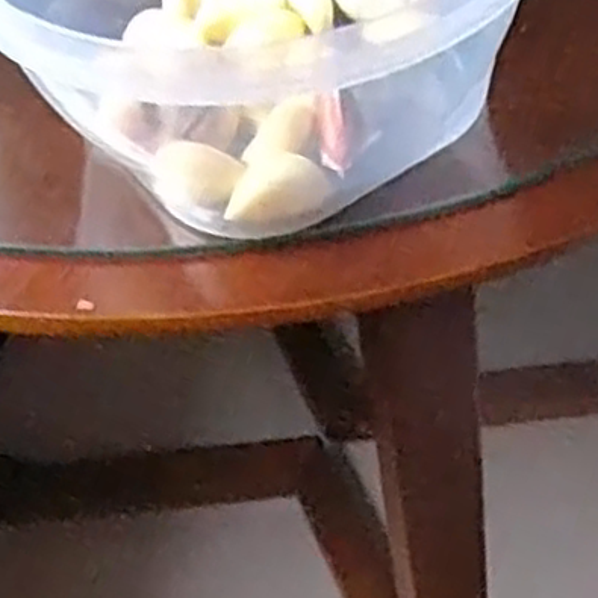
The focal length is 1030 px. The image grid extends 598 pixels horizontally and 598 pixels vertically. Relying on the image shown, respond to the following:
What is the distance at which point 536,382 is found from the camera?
2.943 ft

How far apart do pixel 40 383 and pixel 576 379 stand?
0.48m

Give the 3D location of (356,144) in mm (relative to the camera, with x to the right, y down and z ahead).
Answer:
(16, -43, 289)

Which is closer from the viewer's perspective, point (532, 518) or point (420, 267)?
point (420, 267)

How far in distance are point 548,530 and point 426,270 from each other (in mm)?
645

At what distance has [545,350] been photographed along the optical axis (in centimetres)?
88.8

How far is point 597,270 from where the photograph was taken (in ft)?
2.85

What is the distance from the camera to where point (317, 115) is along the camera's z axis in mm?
293

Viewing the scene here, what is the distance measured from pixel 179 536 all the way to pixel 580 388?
0.38 m

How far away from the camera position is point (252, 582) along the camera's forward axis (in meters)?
0.87

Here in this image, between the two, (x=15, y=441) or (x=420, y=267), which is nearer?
(x=420, y=267)

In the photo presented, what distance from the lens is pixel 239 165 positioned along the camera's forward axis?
0.28m

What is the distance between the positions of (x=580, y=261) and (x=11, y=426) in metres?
0.52

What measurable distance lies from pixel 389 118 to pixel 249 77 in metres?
0.04

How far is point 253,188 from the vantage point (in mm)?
279

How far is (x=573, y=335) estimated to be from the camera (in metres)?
0.89

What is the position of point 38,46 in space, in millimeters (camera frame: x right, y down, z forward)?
(-65, -64, 261)

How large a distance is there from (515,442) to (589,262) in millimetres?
170

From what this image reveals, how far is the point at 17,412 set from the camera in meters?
0.93

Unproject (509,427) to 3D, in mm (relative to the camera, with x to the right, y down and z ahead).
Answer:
(186, 114, 904)
